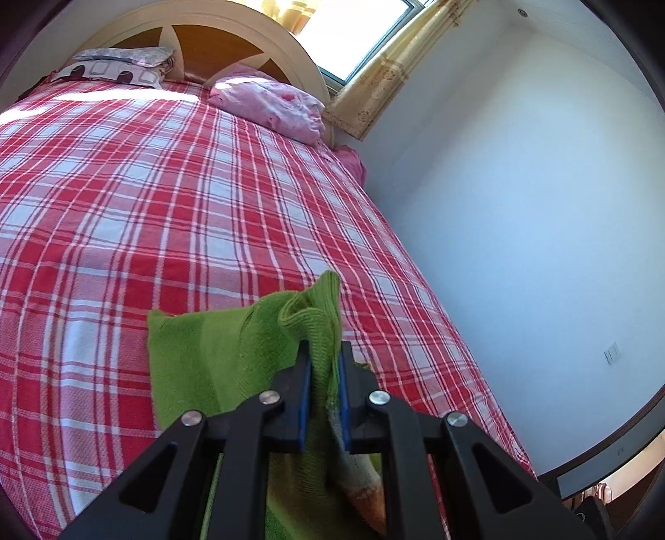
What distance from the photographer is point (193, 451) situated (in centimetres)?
5.1

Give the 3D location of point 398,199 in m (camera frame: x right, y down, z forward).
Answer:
(0.579, -0.660, 1.867)

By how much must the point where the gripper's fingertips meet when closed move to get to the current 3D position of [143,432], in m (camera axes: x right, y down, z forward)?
(-0.151, 0.089, 0.013)

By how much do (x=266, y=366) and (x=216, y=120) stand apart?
88.6cm

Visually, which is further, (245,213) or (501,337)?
(501,337)

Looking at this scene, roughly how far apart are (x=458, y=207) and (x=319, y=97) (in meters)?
1.118

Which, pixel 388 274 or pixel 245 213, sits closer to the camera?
pixel 245 213

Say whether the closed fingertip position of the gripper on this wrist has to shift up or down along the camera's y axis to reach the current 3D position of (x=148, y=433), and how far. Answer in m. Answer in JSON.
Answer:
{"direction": "down", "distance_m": 0.091}

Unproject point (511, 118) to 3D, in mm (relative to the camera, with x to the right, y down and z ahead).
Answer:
(1258, -1119, 1091)

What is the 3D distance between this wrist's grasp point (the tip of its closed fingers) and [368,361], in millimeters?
247

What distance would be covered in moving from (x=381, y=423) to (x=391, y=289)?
1.566 feet

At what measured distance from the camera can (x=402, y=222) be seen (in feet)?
5.992

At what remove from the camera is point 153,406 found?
6.47 inches

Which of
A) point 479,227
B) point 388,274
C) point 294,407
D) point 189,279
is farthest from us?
point 479,227

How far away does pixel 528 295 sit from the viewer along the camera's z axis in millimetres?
1060

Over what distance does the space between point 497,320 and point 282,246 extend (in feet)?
4.389

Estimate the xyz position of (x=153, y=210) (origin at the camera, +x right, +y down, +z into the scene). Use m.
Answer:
(-0.251, -0.107, 0.299)

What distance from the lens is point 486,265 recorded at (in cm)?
127.8

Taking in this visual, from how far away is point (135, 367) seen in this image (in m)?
0.175

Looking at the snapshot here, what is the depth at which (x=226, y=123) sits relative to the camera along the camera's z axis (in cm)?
70.7

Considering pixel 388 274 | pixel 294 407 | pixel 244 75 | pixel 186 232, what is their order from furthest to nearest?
1. pixel 244 75
2. pixel 388 274
3. pixel 186 232
4. pixel 294 407

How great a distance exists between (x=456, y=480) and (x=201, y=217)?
411 millimetres

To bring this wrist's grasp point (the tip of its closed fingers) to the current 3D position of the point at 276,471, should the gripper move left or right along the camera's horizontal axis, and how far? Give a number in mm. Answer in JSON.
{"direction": "left", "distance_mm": 20}

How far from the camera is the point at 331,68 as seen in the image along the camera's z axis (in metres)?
1.202

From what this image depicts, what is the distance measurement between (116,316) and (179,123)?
0.627 metres

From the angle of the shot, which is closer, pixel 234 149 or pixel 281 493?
pixel 281 493

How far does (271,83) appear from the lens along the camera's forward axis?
0.921 m
